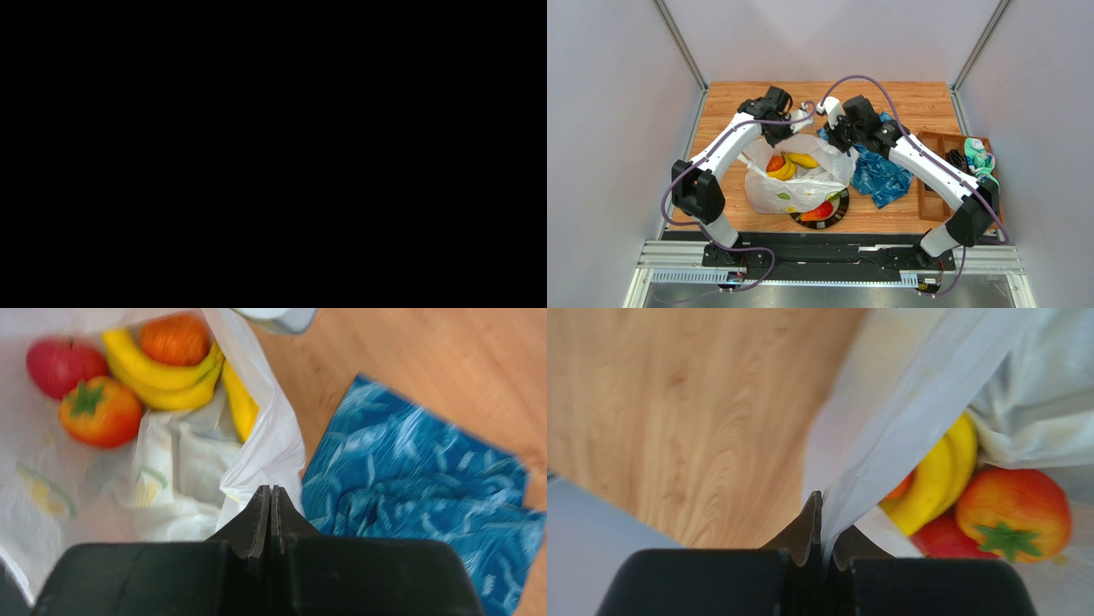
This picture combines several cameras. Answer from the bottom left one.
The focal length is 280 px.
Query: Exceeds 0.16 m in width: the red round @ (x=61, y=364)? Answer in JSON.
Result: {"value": false}
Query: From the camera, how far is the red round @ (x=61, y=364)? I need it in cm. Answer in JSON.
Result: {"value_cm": 29.7}
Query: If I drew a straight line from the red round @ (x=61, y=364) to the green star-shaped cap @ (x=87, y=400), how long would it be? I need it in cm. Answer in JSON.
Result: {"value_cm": 5.6}
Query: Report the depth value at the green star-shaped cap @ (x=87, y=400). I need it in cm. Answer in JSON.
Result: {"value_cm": 28.6}
